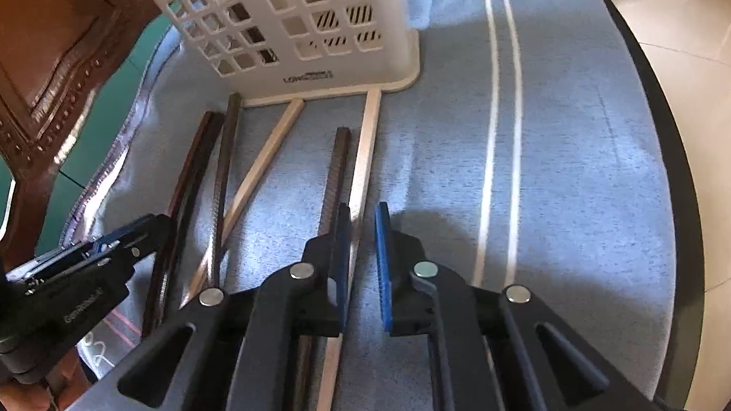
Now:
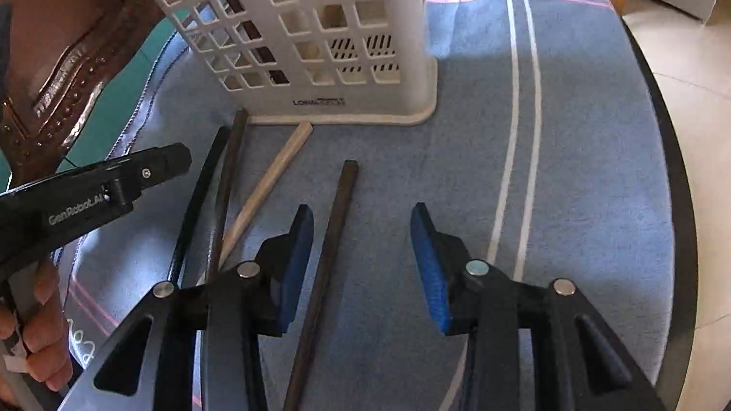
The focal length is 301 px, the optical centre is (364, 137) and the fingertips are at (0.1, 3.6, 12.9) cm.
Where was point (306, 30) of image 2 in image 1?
[291, 6]
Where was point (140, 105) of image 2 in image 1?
[135, 106]
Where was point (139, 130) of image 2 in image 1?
[137, 128]
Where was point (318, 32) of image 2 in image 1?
[303, 7]
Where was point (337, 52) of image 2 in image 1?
[321, 26]
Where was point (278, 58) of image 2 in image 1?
[267, 36]
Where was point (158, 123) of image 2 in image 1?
[154, 118]
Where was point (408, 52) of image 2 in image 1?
[389, 22]
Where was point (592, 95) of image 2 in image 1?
[570, 50]
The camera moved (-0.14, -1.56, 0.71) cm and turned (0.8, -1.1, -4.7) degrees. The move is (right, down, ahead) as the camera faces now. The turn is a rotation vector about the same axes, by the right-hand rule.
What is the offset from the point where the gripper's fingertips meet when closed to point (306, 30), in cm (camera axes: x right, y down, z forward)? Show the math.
Same point in image 1: (291, 6)
Lens distortion: too large to triangulate
Depth: about 12.7 cm
Right of the camera: about -2.6 cm
Down from the camera: about -4.8 cm
From the fingertips = (right, down, depth) - fingertips = (-2.6, -4.8, 12.7) - (0.1, 3.6, 12.9) = (-2.7, -8.4, -0.2) cm
Between the fingers? no
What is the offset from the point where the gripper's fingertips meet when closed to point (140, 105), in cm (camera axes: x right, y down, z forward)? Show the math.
Same point in image 1: (135, 106)
Lens distortion: too large to triangulate
Depth: about 24.1 cm
Right of the camera: about -22.7 cm
Down from the camera: about -3.2 cm
From the fingertips = (right, down, depth) - fingertips = (-22.7, -3.2, 24.1) - (0.1, 3.6, 12.9) = (-22.8, -6.8, 11.2) cm
Between the fingers? no
